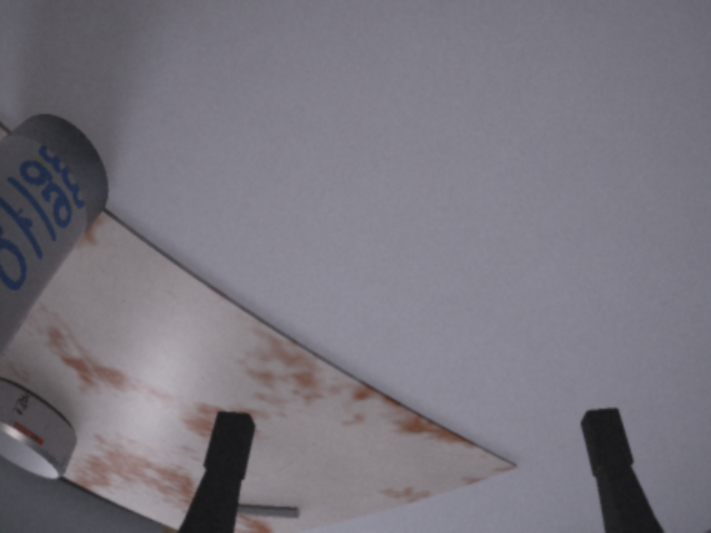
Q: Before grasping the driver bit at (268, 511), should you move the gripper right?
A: No.
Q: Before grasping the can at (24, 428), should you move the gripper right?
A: No.
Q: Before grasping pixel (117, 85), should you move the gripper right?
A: No.
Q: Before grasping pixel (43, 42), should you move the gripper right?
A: No.
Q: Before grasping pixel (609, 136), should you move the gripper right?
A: Yes.
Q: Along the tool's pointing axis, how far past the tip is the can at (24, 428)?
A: 35 millimeters.
